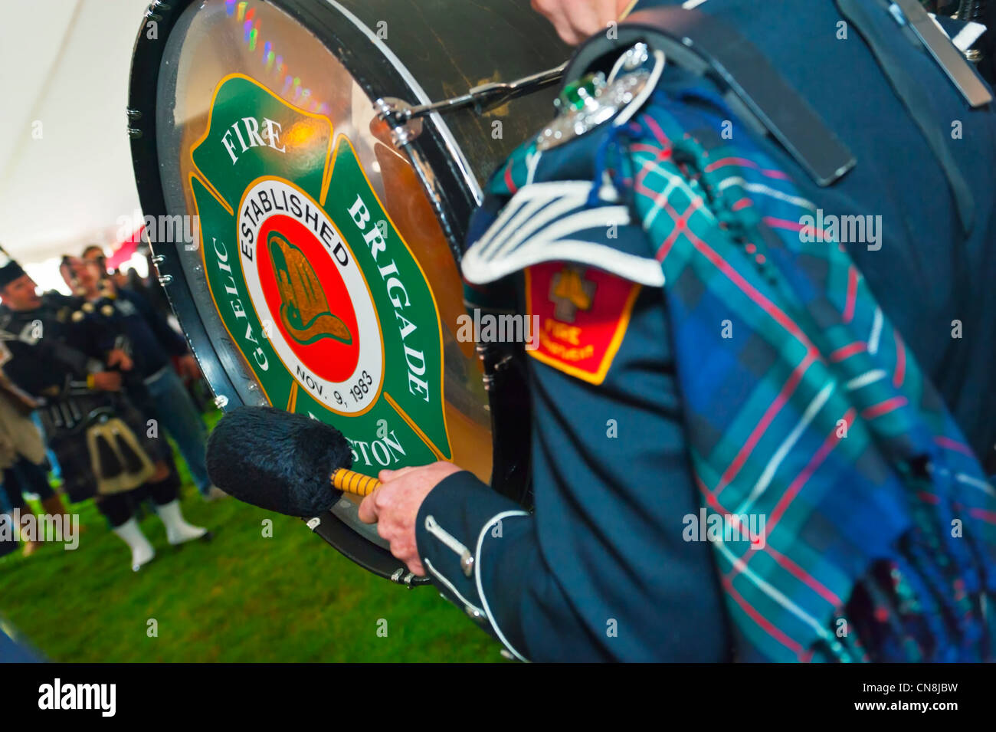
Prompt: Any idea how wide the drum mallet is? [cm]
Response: 10.5 centimetres

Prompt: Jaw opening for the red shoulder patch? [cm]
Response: 9.2 centimetres

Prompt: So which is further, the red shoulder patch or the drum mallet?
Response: The drum mallet

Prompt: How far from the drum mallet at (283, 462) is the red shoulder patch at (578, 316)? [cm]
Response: 42.7 centimetres

